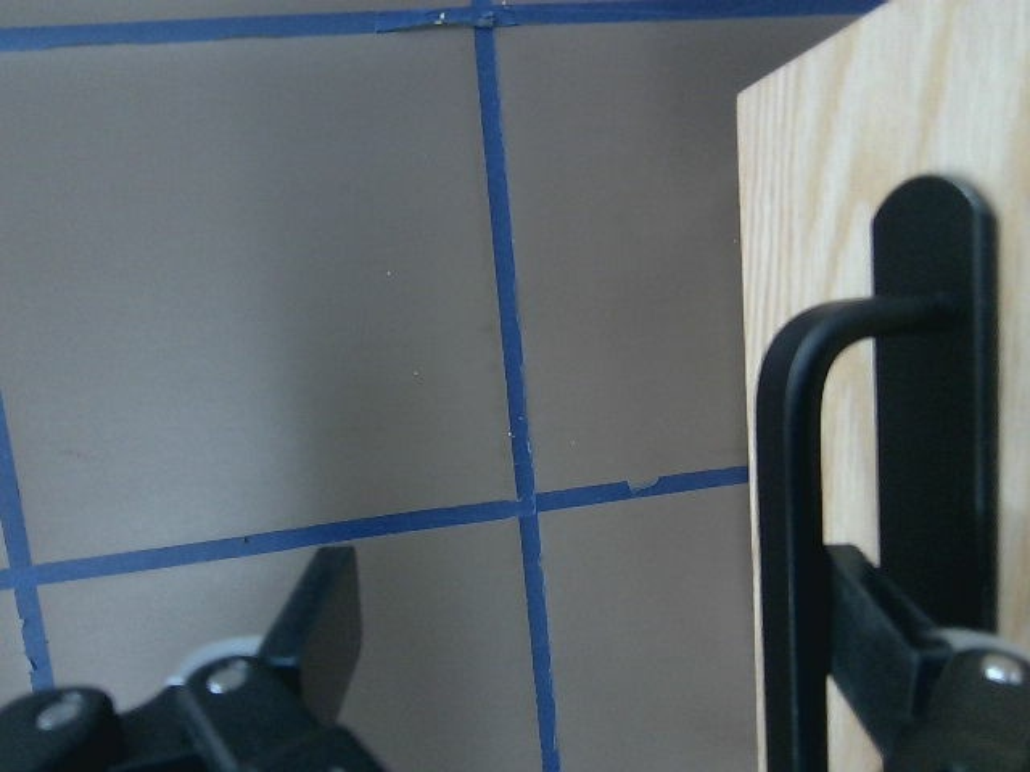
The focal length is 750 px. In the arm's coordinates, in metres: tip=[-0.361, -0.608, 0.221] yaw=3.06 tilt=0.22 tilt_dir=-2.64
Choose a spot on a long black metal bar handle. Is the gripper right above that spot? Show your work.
Long black metal bar handle: at (791, 563)
Where the gripper would land: (484, 427)
Gap right in the image ≈ 0.031 m
Gap up in the image ≈ 0.009 m, ignoring height (the point only appears below the landing spot because of the viewpoint)
Image right, in the arm's axes = (cos(yaw), sin(yaw)) = (cos(3.06), sin(3.06)) = (-0.997, 0.082)
Image up, in the arm's axes = (-sin(yaw), cos(yaw)) = (-0.082, -0.997)
Move = gap right × image right + gap up × image up = 0.031 × (-0.997, 0.082) + 0.009 × (-0.082, -0.997) = (-0.032, -0.006) m
Goal = tip + move = (-0.361, -0.608) + (-0.032, -0.006) = (-0.393, -0.614) m
Distance to move = √((-0.032)² + (-0.006)²) = 0.033 m
Lined up (within 0.02 m)? 0.033 ≥ 0.02, so no
